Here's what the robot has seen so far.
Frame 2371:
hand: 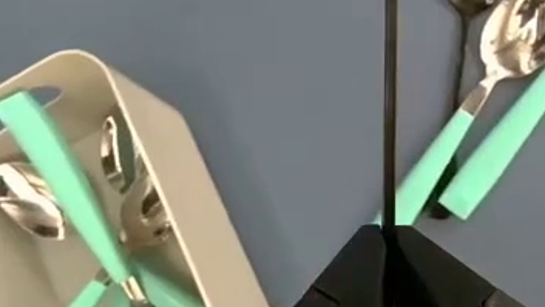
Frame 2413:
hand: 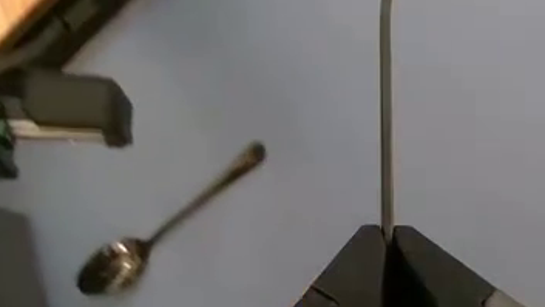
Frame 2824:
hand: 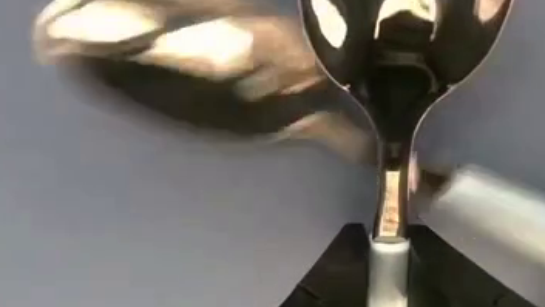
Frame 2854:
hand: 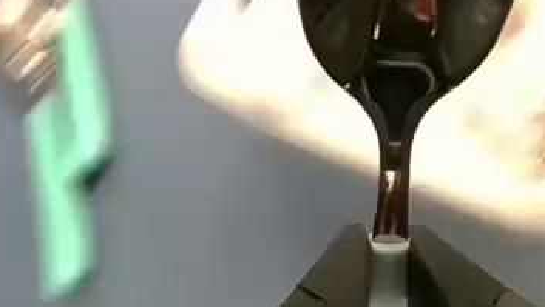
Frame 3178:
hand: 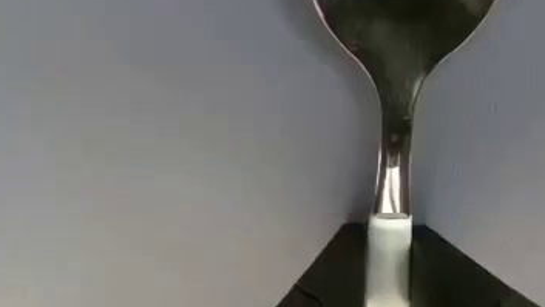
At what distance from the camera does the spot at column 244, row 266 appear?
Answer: 0.109 metres.
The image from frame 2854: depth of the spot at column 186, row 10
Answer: 0.326 metres.
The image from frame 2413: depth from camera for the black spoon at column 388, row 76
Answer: 0.331 metres.
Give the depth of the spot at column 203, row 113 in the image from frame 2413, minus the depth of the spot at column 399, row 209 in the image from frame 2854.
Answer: 0.316 metres.
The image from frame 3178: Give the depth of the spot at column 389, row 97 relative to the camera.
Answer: 0.084 metres.
